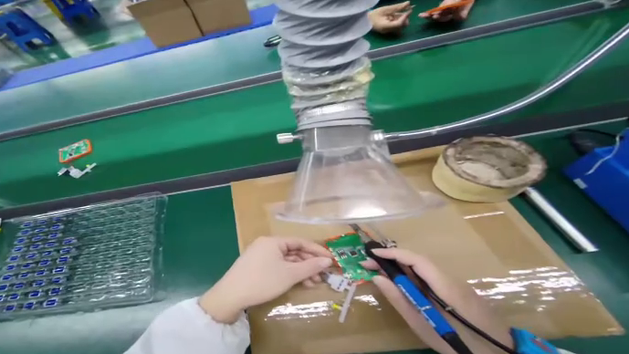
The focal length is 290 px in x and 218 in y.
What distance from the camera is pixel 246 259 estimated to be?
0.319m

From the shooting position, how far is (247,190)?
0.481 meters

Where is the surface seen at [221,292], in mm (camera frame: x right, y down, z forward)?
(-97, 158, 294)

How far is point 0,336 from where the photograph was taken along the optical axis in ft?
1.145

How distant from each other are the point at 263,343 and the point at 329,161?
290mm

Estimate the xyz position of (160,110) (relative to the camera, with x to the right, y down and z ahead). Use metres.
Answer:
(-0.412, -0.237, 0.702)

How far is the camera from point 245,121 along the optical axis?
711mm

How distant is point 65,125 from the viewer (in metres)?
0.698

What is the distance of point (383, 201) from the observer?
12.75 inches

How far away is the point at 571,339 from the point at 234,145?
2.149 ft

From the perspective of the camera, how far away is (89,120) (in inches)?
27.54

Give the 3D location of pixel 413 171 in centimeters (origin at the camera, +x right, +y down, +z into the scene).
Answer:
(14.6, -1.3, 50.2)

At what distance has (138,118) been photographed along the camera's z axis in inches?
27.54

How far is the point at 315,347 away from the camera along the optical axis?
34.7 centimetres
